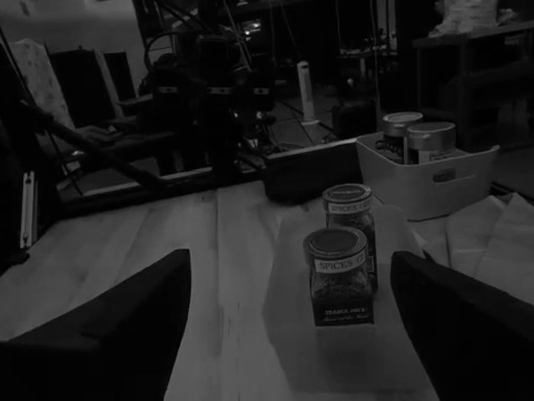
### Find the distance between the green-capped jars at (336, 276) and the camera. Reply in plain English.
The green-capped jars at (336, 276) sits about 9.4 in away.

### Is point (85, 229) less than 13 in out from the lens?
no

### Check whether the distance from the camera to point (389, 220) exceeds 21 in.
no

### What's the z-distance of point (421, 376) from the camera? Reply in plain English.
It's about 9.9 in away.

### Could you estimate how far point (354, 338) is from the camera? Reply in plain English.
Maybe 9.7 in.

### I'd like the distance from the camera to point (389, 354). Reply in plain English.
9.7 in or so.

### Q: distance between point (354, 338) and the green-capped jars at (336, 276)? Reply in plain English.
Somewhere around 1.8 in.

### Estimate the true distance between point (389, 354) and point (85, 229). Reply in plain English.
Around 23.2 in.

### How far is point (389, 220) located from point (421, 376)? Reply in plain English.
roughly 5.7 in

